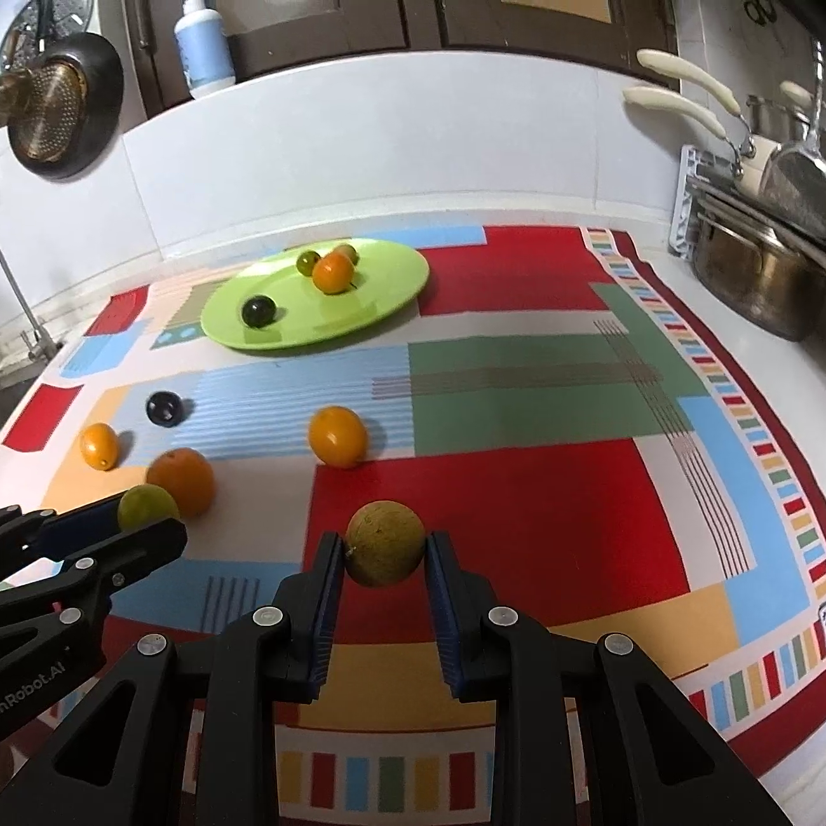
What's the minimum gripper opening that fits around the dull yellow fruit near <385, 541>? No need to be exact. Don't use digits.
two centimetres
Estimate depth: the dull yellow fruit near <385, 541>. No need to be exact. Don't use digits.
eleven centimetres
